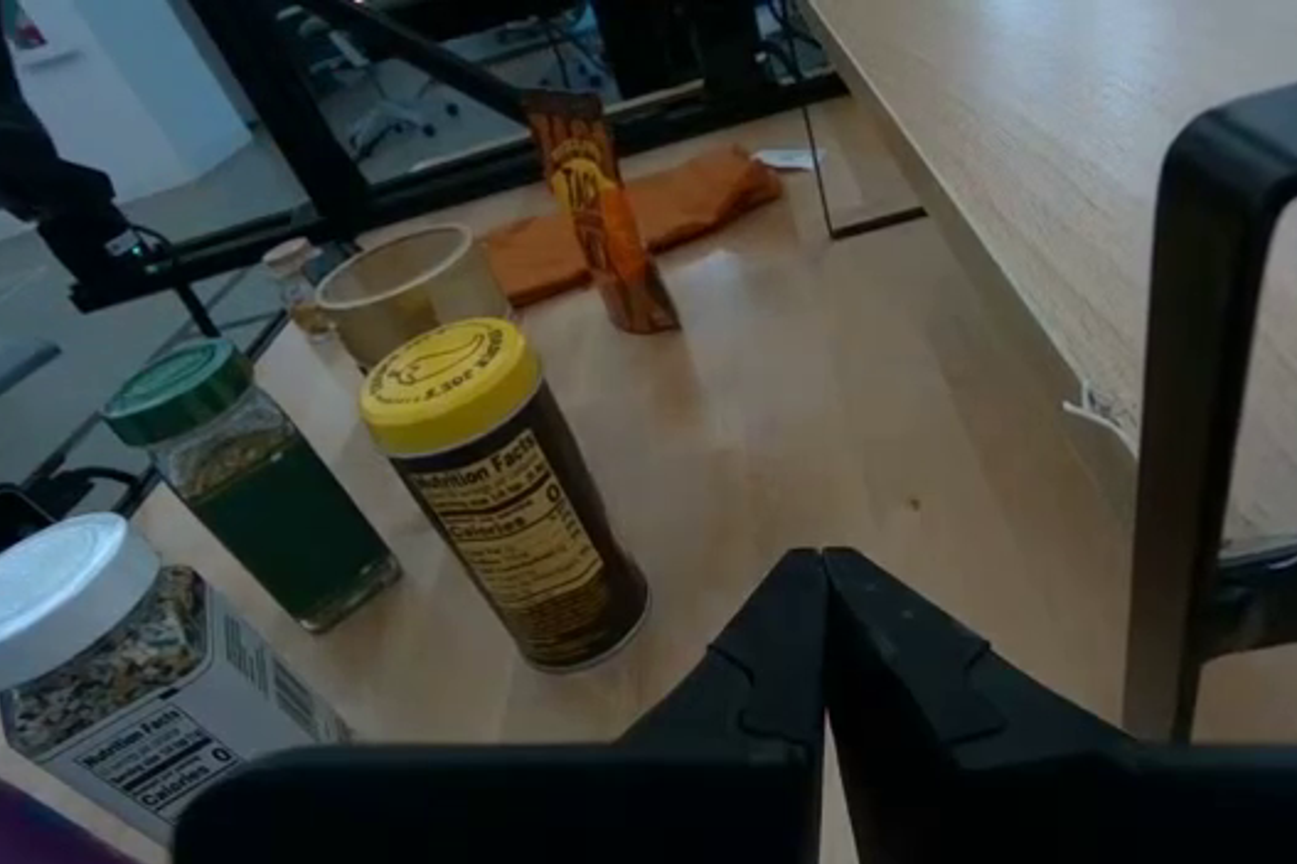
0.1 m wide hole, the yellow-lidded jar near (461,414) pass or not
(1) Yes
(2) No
(1)
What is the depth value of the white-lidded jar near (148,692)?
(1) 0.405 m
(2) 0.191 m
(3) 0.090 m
(2)
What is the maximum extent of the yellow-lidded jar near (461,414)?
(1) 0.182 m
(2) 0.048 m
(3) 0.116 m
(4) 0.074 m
(3)
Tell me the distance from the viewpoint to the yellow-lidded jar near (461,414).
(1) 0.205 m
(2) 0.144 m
(1)
